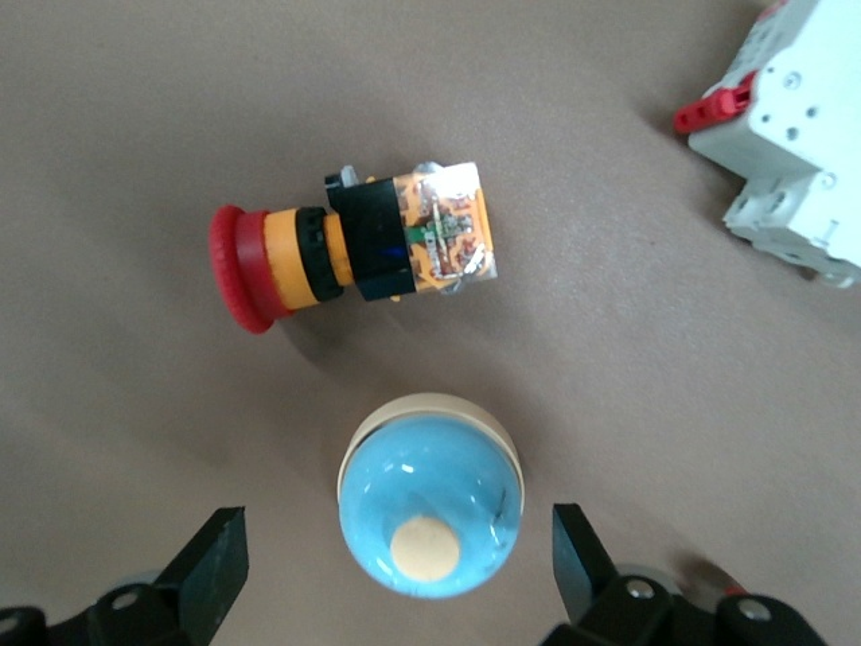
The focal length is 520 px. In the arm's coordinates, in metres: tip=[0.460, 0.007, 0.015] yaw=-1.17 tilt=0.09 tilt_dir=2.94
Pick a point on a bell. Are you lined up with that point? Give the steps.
Bell: pixel (428, 501)
Where the gripper would land: (399, 514)
Gap right in the image ≈ 0.010 m
Gap up in the image ≈ 0.011 m
Image right, in the arm's axes = (cos(yaw), sin(yaw)) = (cos(-1.17), sin(-1.17)) = (0.390, -0.921)
Image up, in the arm's axes = (-sin(yaw), cos(yaw)) = (0.921, 0.390)
Move = gap right × image right + gap up × image up = 0.010 × (0.390, -0.921) + 0.011 × (0.921, 0.390) = (0.014, -0.005) m
Goal = tip + move = (0.460, 0.007) + (0.014, -0.005) = (0.474, 0.002) m
Length of the move = √(0.014² + (-0.005)²) = 0.015 m
Lined up (within 0.02 m)? 0.015 < 0.02, so yes
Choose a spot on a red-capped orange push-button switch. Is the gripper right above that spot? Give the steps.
Red-capped orange push-button switch: pixel (357, 246)
Where the gripper would land: (399, 514)
Gap right in the image ≈ -0.009 m
Gap up in the image ≈ 0.084 m
Image right, in the arm's axes = (cos(yaw), sin(yaw)) = (cos(-1.17), sin(-1.17)) = (0.390, -0.921)
Image up, in the arm's axes = (-sin(yaw), cos(yaw)) = (0.921, 0.390)
Move = gap right × image right + gap up × image up = -0.009 × (0.390, -0.921) + 0.084 × (0.921, 0.390) = (0.074, 0.041) m
Goal = tip + move = (0.460, 0.007) + (0.074, 0.041) = (0.534, 0.048) m
Length of the move = √(0.074² + 0.041²) = 0.085 m
Lined up (within 0.02 m)? 0.085 ≥ 0.02, so no
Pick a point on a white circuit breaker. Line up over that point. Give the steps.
White circuit breaker: pixel (793, 162)
Where the gripper would land: (399, 514)
Gap right in the image ≈ 0.105 m
Gap up in the image ≈ 0.104 m
Image right, in the arm's axes = (cos(yaw), sin(yaw)) = (cos(-1.17), sin(-1.17)) = (0.390, -0.921)
Image up, in the arm's axes = (-sin(yaw), cos(yaw)) = (0.921, 0.390)
Move = gap right × image right + gap up × image up = 0.105 × (0.390, -0.921) + 0.104 × (0.921, 0.390) = (0.137, -0.056) m
Goal = tip + move = (0.460, 0.007) + (0.137, -0.056) = (0.597, -0.049) m
Length of the move = √(0.137² + (-0.056)²) = 0.148 m
Lined up to begin with (within 0.02 m)? 0.148 ≥ 0.02, so no
